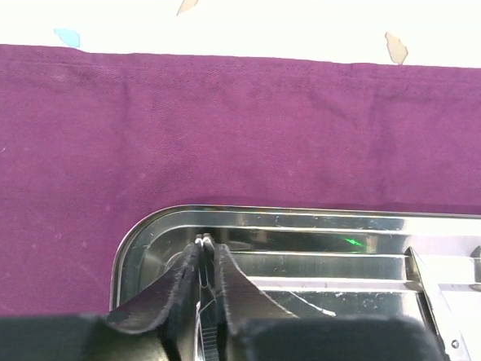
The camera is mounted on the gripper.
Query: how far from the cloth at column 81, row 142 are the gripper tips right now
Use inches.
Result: 3.2 in.
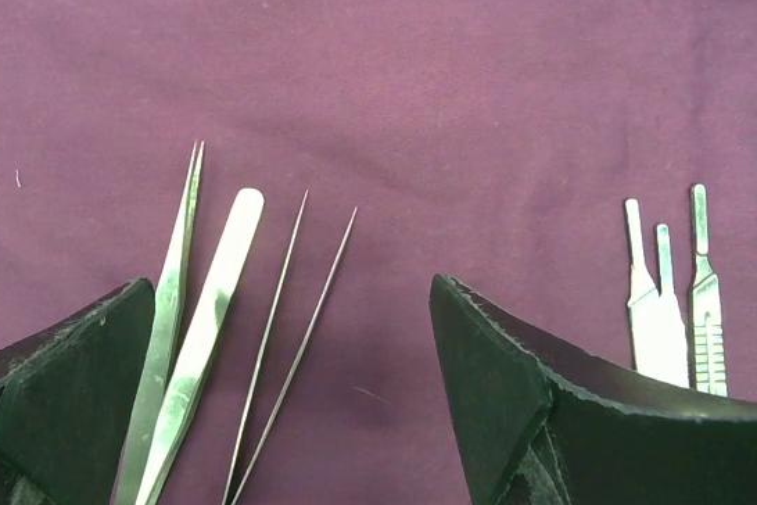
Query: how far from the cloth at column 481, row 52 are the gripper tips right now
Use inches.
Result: 4.0 in.
